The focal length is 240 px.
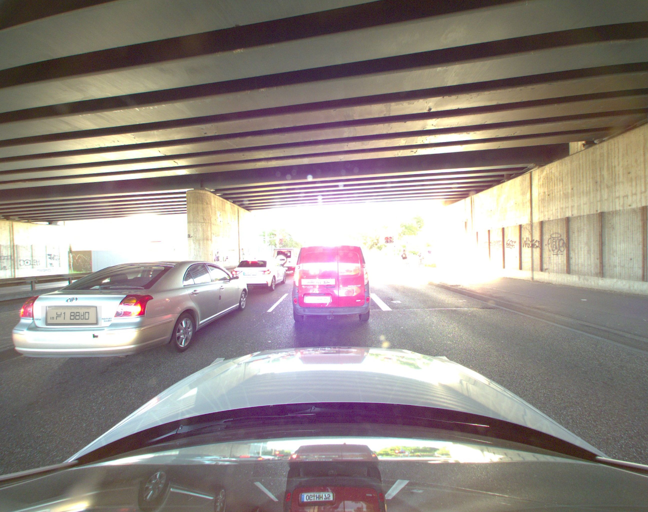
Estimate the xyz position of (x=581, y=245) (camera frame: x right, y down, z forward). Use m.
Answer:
(8.56, -0.29, 8.21)

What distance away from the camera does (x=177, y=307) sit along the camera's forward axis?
379cm

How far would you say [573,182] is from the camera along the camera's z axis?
27.7 feet

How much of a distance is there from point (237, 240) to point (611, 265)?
1756 centimetres

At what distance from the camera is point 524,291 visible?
8034 millimetres

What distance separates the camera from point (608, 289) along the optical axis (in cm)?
739

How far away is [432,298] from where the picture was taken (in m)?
8.11

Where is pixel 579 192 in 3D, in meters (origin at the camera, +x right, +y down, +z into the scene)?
(8.54, -2.09, 8.25)

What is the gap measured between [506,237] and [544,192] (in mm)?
2680

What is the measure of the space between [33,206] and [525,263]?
96.4 ft

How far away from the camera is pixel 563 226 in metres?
8.83

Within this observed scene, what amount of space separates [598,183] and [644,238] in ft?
6.79

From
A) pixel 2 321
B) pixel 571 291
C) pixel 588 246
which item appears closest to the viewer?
pixel 2 321

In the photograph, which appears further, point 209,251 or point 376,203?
point 376,203

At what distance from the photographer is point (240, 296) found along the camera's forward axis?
6.25 metres

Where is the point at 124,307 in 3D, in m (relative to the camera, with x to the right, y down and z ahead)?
(-2.64, 0.68, 3.14)

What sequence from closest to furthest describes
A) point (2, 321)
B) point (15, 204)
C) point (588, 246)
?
point (2, 321)
point (588, 246)
point (15, 204)

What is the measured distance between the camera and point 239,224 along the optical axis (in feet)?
55.8

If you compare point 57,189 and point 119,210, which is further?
point 119,210

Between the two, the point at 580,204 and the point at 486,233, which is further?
the point at 486,233

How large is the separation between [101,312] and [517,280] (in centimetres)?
1308

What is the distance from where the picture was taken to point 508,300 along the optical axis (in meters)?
6.88

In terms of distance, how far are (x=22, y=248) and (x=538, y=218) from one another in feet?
118
